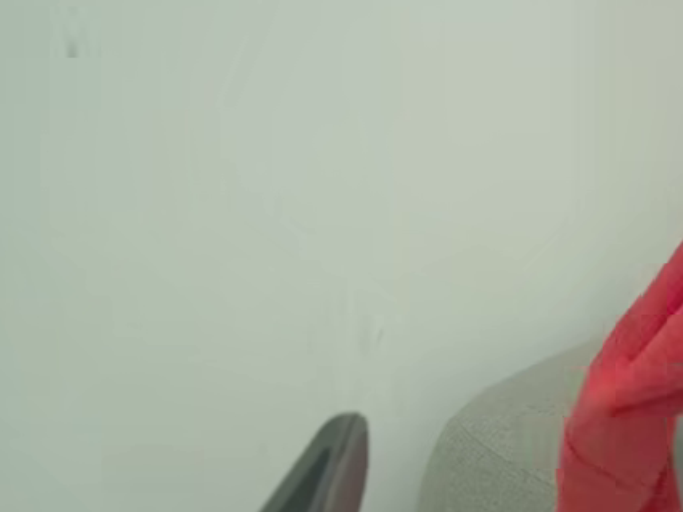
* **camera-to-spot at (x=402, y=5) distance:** 27.0 inches.
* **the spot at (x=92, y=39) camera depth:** 22.7 inches.
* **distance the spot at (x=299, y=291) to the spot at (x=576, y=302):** 13.9 inches.
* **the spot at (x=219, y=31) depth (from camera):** 24.3 inches.
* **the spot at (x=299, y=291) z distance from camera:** 26.9 inches.
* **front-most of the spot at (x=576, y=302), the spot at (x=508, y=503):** The spot at (x=508, y=503).
